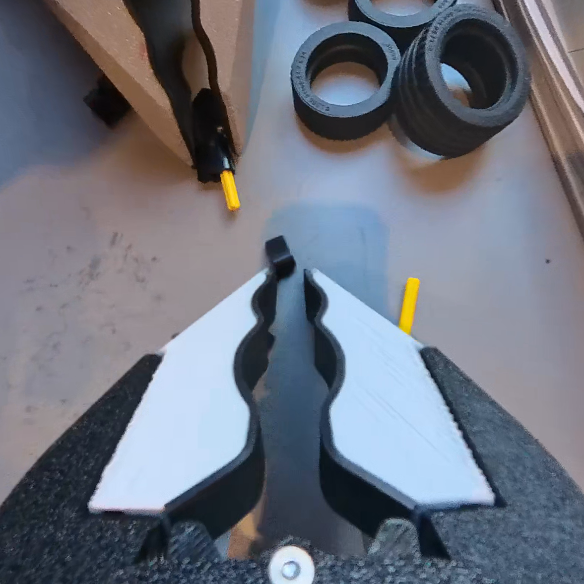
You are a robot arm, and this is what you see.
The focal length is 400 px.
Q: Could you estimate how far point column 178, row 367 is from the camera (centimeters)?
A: 9.0 centimeters
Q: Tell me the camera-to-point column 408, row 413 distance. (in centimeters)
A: 7.8 centimeters
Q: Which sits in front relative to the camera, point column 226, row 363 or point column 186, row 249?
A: Point column 226, row 363
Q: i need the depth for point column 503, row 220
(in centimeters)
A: 15.2 centimeters
